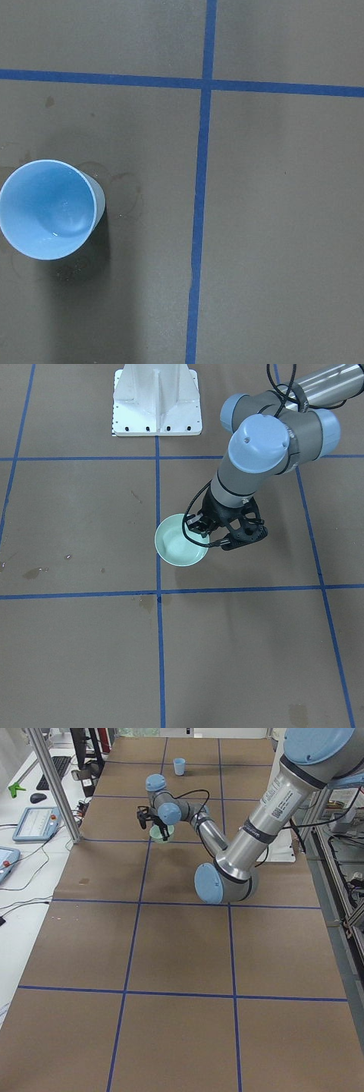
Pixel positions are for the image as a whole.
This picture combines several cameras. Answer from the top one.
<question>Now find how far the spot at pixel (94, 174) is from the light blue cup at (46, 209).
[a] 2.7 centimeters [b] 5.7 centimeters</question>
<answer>[b]</answer>
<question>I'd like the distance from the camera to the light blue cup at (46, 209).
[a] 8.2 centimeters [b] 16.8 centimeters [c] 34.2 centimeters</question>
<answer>[c]</answer>
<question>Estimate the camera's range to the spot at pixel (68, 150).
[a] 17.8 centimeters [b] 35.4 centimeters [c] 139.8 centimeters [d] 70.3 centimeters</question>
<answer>[b]</answer>
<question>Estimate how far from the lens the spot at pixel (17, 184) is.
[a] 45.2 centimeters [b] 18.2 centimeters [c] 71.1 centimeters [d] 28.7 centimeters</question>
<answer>[d]</answer>
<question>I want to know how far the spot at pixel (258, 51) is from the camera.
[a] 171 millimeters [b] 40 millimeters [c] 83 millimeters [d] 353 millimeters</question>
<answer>[d]</answer>
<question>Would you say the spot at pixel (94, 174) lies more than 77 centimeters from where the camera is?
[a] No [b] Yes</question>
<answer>[a]</answer>
